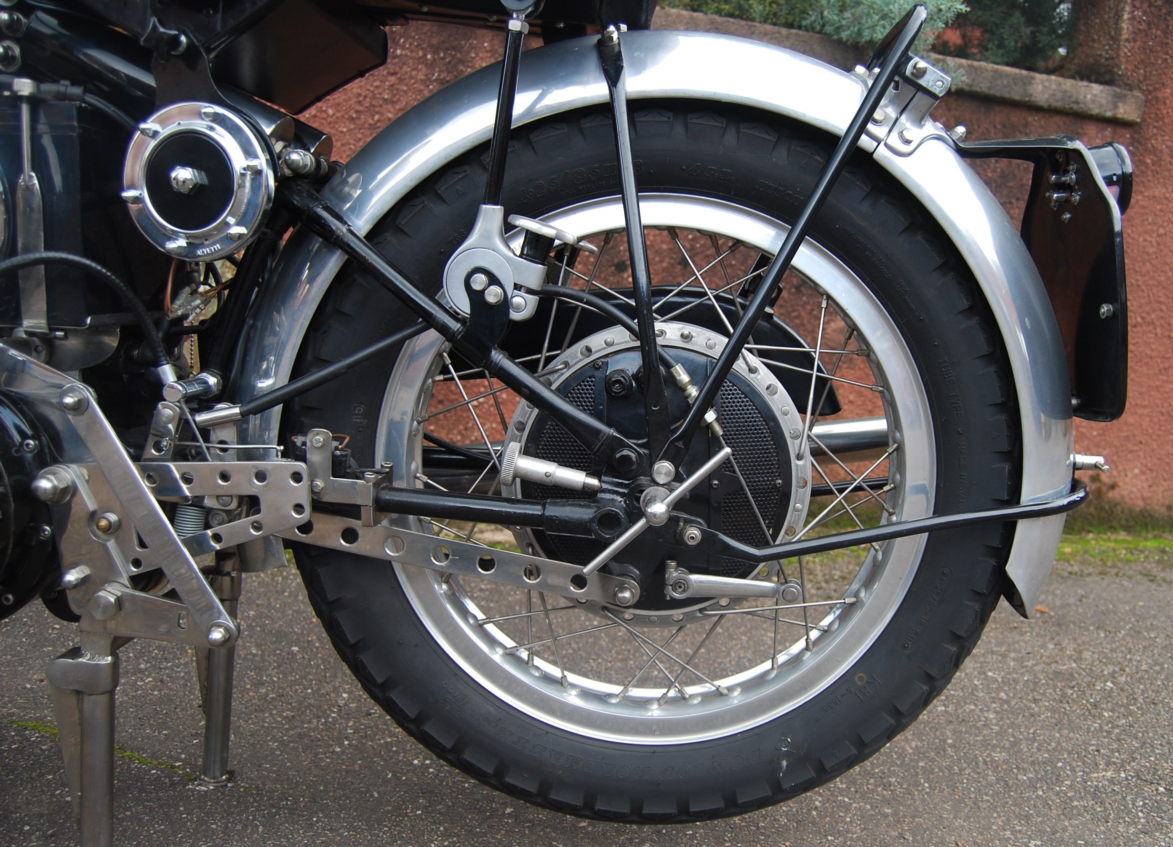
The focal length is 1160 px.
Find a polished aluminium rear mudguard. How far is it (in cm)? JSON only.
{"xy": [716, 84], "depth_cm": 105.3}
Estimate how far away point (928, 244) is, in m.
1.063
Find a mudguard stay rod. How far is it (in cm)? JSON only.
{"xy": [637, 245], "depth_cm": 100.9}
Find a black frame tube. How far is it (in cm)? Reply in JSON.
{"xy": [454, 327], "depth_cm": 104.9}
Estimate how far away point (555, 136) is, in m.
1.076
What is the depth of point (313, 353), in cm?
111.3
